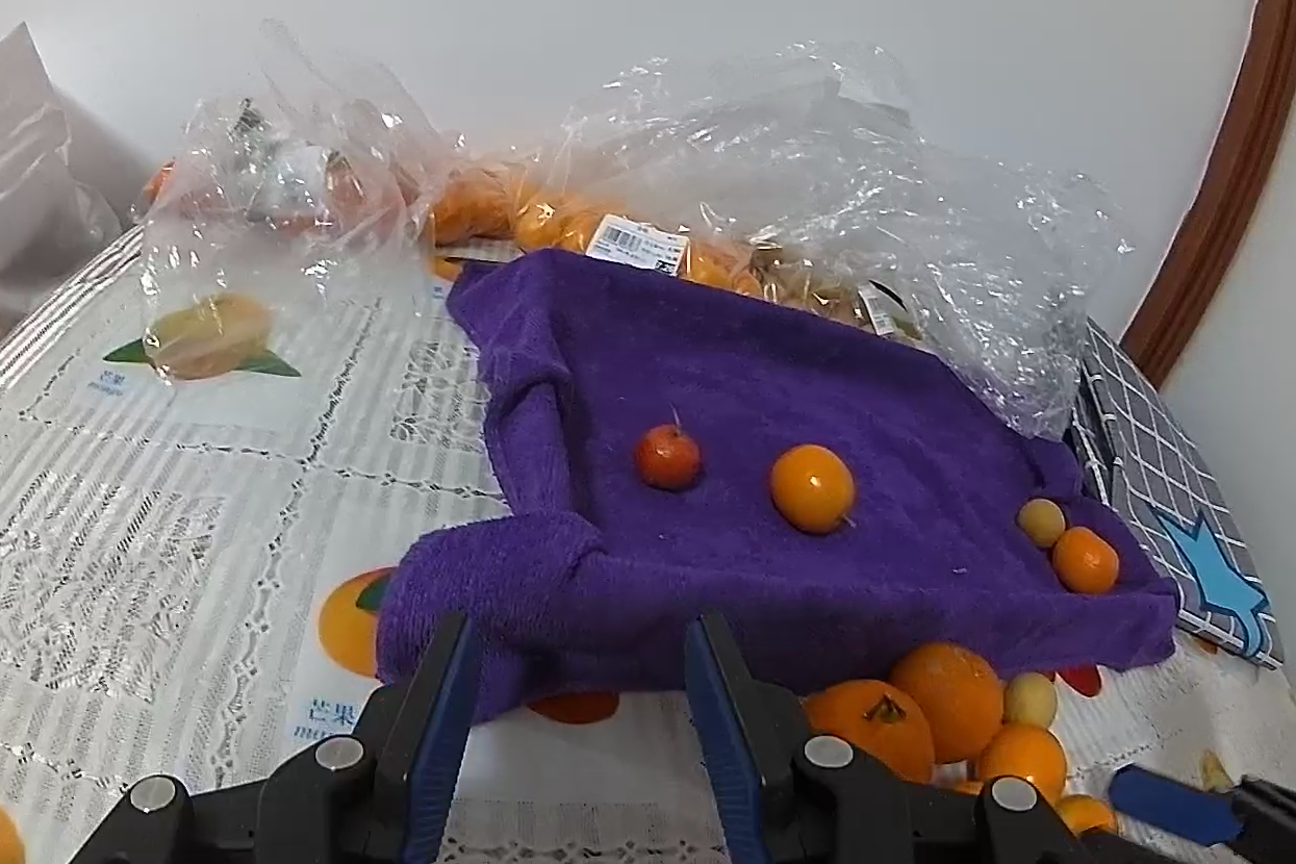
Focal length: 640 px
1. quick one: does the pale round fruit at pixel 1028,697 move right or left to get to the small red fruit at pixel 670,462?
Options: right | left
left
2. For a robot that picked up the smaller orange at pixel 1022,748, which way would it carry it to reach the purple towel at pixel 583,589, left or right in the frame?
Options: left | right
left
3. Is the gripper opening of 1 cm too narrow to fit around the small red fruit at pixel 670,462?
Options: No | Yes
Yes
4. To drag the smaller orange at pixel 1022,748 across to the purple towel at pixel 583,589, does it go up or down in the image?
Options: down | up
up
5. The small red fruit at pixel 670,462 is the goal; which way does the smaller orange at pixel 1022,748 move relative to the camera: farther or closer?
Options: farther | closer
farther
